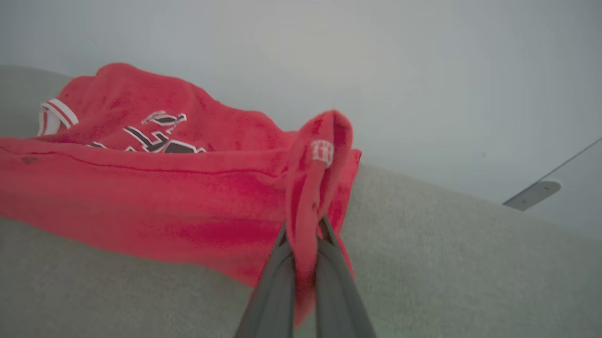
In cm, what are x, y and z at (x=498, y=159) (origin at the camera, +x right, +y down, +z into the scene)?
(32.7, -4.5, 37.9)

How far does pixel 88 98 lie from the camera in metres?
0.265

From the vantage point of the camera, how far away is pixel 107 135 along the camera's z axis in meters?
0.231

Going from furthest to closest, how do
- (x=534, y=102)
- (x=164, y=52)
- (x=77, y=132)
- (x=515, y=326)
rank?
(x=164, y=52) → (x=534, y=102) → (x=77, y=132) → (x=515, y=326)

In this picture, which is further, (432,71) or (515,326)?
(432,71)

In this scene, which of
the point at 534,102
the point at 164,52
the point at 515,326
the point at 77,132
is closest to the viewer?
the point at 515,326

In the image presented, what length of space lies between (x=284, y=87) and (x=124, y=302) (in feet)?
1.160

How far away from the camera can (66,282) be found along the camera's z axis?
164 mm

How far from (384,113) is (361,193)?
0.747 ft

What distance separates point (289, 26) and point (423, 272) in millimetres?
330

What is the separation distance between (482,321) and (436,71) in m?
0.291

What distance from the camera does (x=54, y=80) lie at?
1.135ft

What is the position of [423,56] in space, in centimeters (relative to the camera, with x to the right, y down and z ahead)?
(15.6, -16.6, 29.2)

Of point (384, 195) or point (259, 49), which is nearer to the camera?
point (384, 195)

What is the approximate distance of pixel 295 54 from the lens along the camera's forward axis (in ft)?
1.117

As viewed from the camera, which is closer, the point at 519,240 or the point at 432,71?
the point at 519,240

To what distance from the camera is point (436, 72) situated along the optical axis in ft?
0.994

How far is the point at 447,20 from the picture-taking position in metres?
0.256

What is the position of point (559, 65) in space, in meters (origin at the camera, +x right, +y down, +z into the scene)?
(0.298, -0.140, 0.251)

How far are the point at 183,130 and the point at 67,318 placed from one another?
17.7 cm

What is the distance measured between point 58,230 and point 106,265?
6.2cm

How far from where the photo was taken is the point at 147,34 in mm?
382

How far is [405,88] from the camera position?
13.11 inches
